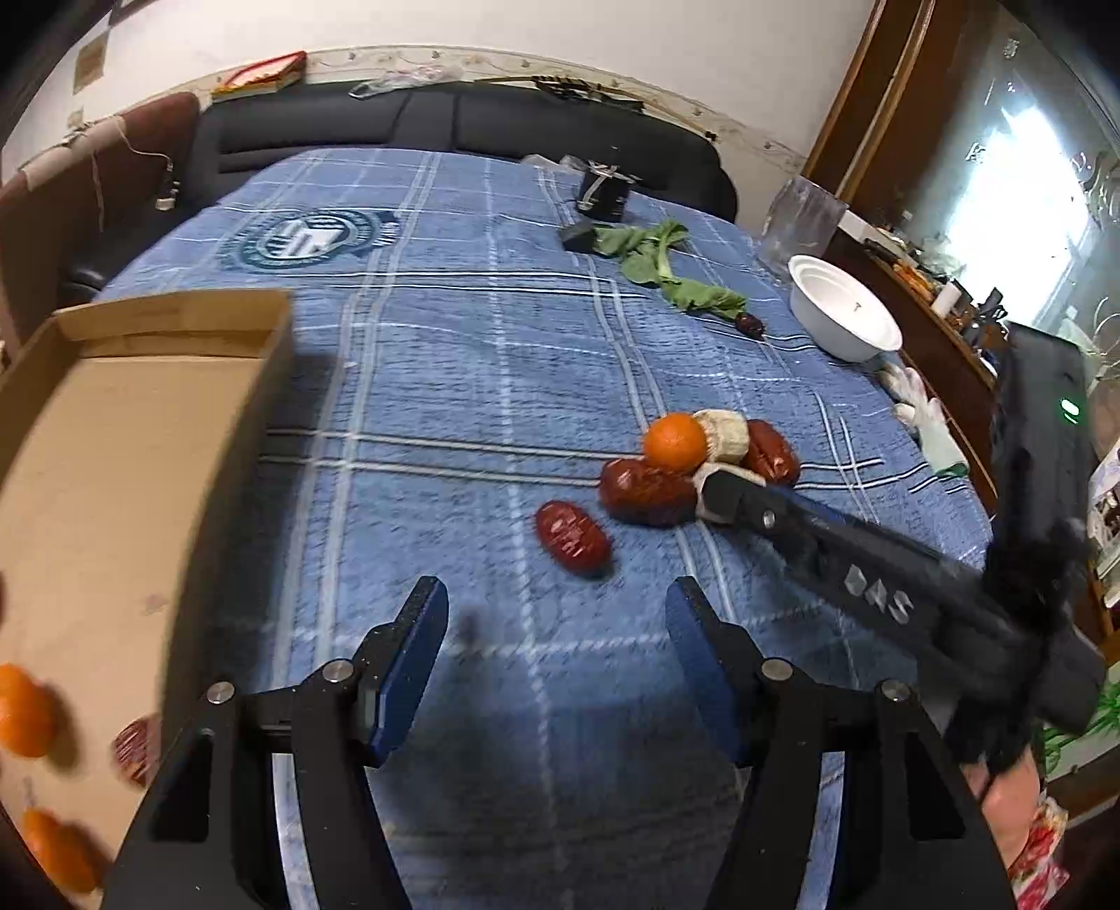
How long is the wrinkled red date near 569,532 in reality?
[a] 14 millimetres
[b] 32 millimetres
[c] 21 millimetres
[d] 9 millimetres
b
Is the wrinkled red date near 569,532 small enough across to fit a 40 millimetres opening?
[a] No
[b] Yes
b
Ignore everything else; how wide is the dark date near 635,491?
25 millimetres.
